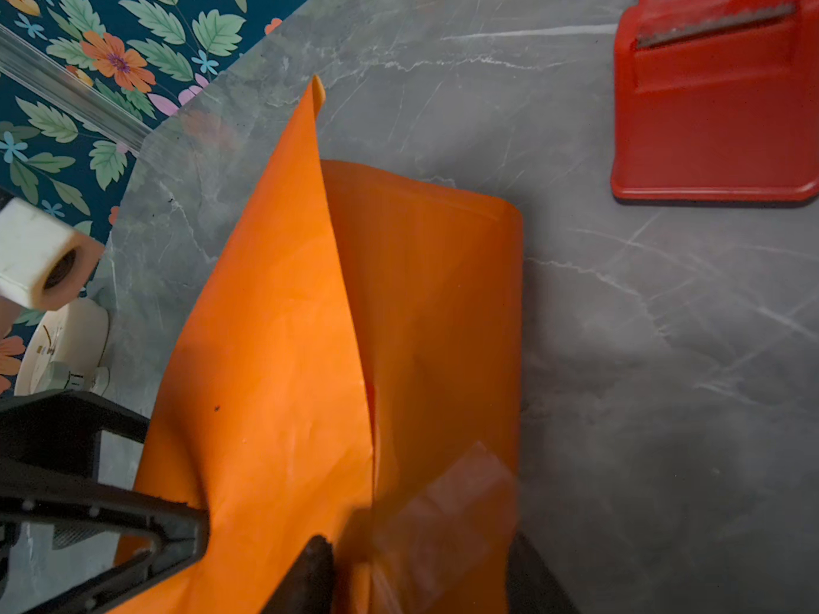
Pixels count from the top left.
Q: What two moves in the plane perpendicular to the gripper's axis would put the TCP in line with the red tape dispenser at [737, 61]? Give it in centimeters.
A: The sideways and vertical offset from the gripper's axis to the red tape dispenser at [737, 61] is 8.1 cm right and 10.0 cm up.
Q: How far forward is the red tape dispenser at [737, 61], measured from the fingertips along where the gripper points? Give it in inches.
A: The red tape dispenser at [737, 61] is 2.1 in ahead.
